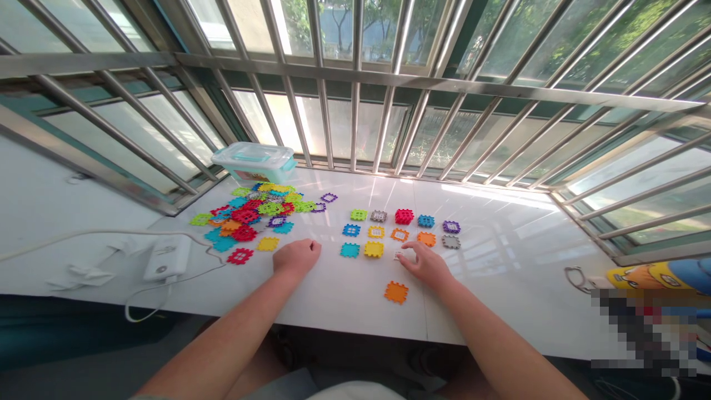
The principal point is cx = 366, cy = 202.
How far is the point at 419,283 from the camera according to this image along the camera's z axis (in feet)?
1.461

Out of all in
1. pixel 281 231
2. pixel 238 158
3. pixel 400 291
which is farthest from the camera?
pixel 238 158

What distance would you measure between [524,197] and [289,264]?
104.3 centimetres

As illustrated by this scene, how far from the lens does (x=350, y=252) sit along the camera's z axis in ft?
1.618

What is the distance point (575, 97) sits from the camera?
1.424ft

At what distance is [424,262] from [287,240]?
390mm

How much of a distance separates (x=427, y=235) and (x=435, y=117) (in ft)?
1.712

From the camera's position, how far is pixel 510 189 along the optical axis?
808mm

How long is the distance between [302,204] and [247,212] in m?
0.168

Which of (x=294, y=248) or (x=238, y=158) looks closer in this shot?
(x=294, y=248)

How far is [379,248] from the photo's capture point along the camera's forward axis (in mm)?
484

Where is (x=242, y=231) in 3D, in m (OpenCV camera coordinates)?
(-0.366, 0.112, 0.507)

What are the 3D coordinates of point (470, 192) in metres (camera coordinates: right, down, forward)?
(0.485, -0.062, 0.801)

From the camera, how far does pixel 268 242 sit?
1.651 ft

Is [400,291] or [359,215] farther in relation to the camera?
[359,215]

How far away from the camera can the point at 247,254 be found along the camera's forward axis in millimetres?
475

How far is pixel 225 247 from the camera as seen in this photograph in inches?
19.17

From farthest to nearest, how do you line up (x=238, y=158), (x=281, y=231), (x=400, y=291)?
(x=238, y=158) → (x=281, y=231) → (x=400, y=291)

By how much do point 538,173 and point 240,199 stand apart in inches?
48.33

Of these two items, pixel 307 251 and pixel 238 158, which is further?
pixel 238 158

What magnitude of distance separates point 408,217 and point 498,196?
1.865ft

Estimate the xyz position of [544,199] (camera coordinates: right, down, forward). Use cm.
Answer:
(81.2, -2.1, 78.1)

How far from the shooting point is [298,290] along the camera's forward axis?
40.5 centimetres
